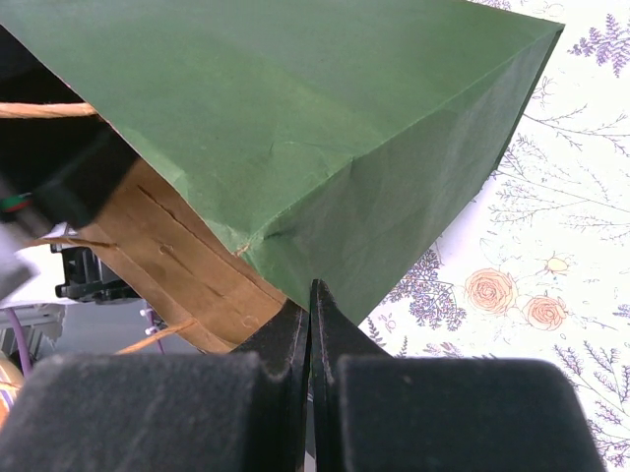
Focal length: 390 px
Input: I'm trying to tell which is farther from the camera, the spot at column 166, row 157 or the spot at column 590, row 84.
Output: The spot at column 590, row 84 sits farther back.
Input: Report the point-to-point distance between the spot at column 590, row 84 and the spot at column 546, row 303.
Output: 16.5 cm or so.
Input: how far away is the spot at column 177, row 126 from the camera in this shot
Output: Close to 12.3 cm.
